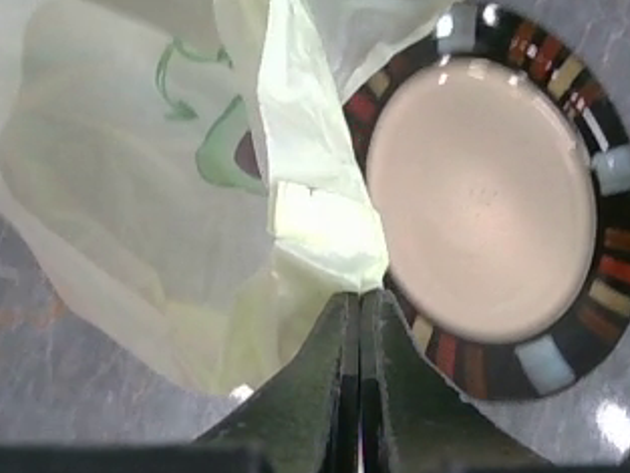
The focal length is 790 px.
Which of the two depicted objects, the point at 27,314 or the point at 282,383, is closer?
the point at 282,383

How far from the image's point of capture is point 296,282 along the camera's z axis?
14.5 centimetres

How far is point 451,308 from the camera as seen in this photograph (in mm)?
414

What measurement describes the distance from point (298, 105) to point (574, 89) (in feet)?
1.152

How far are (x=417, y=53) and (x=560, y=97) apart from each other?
0.337ft

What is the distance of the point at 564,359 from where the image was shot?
427 millimetres

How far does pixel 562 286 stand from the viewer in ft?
1.465

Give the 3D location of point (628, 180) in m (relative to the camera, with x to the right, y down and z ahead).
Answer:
(0.192, -0.034, 0.469)

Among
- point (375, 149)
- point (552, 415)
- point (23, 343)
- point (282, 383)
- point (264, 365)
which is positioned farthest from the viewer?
point (552, 415)

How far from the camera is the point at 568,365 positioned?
426 millimetres

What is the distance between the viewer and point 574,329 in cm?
43.8

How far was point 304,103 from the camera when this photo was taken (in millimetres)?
159

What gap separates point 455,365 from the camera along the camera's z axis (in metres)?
0.397

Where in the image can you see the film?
[117, 27]

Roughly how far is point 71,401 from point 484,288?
0.216 m

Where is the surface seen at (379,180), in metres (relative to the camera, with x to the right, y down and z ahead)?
(0.034, -0.029, 0.407)

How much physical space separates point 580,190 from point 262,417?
1.359 feet

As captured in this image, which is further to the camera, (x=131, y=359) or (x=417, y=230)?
(x=417, y=230)
